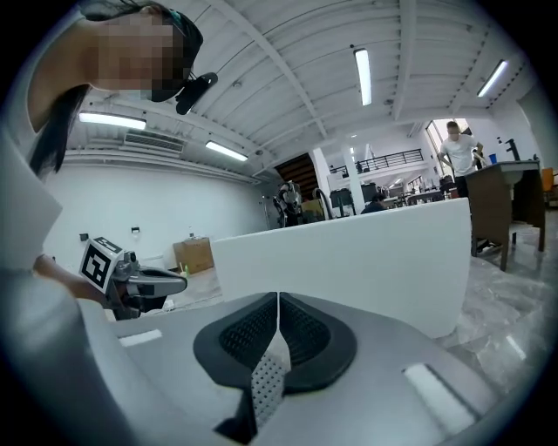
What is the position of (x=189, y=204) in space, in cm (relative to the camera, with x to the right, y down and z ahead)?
(-232.1, -53.6, 302.9)

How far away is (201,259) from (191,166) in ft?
7.366

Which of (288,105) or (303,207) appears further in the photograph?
(303,207)

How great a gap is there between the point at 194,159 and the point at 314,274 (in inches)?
160.85

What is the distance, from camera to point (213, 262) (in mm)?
2588

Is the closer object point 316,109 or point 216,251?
point 216,251

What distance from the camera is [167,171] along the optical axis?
8.364 ft

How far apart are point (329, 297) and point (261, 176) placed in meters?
4.801

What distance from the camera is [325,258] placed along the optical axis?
47.2 cm

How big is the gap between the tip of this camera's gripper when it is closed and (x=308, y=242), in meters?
0.416

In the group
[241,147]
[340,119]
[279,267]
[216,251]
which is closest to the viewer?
[279,267]

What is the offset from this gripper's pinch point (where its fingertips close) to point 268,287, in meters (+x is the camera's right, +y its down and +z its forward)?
(-0.044, 0.256, 0.514)

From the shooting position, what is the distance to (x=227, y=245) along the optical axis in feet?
2.511

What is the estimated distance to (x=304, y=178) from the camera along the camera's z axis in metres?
4.572

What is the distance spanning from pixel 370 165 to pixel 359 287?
869.9cm

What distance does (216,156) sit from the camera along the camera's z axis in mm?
3227

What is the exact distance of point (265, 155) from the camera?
3.594m

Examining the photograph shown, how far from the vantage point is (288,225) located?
304.8 centimetres

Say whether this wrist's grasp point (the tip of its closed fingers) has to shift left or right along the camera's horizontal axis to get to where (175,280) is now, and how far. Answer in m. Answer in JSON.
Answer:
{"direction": "left", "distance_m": 0.190}

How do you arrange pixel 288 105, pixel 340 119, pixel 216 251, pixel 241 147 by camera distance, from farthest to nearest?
pixel 241 147 > pixel 340 119 > pixel 288 105 > pixel 216 251

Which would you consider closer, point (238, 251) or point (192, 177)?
point (238, 251)

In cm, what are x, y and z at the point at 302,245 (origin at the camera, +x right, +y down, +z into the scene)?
(9.1, 8.1, 51.8)

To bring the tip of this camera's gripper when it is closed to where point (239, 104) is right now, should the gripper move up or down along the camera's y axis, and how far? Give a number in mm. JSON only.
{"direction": "up", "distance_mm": 2195}

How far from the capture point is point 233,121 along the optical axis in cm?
219.3

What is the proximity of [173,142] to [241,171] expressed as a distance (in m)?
2.396

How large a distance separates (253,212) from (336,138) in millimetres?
3674

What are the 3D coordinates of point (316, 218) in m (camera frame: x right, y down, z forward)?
(0.917, -0.166, 3.217)
